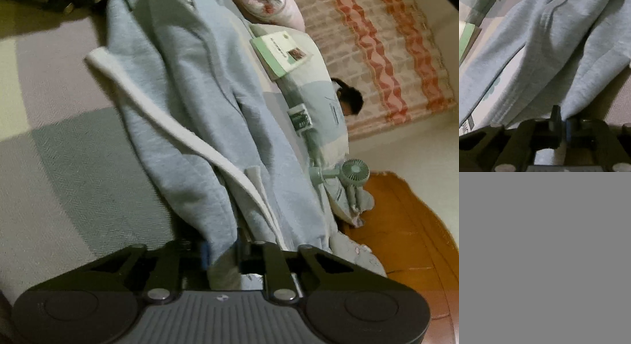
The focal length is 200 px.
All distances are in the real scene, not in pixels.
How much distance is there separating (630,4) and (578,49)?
0.06 meters

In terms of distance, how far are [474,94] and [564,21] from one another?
0.27m

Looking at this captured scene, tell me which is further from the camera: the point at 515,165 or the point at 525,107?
the point at 525,107

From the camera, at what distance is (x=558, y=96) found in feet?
0.55

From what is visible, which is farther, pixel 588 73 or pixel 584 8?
pixel 584 8

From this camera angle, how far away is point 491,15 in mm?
650

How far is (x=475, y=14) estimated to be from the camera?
720 mm

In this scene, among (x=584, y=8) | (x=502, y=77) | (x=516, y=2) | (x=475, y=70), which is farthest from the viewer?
(x=516, y=2)

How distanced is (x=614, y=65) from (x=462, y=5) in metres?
0.76

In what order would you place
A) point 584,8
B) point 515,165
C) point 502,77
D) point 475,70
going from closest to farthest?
1. point 515,165
2. point 584,8
3. point 502,77
4. point 475,70

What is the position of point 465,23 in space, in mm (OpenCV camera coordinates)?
(-302, -224, 678)

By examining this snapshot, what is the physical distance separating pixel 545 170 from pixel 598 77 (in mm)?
88

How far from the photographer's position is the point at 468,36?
2.172 feet

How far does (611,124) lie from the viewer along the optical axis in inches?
5.17

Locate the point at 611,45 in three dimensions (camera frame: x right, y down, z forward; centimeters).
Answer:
(5.3, -3.2, 15.0)

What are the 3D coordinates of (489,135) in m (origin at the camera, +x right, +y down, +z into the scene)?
(-0.026, 0.024, 0.089)

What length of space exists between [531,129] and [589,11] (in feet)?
0.39

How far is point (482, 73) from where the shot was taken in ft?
1.24

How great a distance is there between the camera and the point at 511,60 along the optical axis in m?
0.33

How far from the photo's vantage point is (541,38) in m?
0.16

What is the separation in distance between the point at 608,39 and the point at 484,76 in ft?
0.89

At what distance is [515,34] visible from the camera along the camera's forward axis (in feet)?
1.07
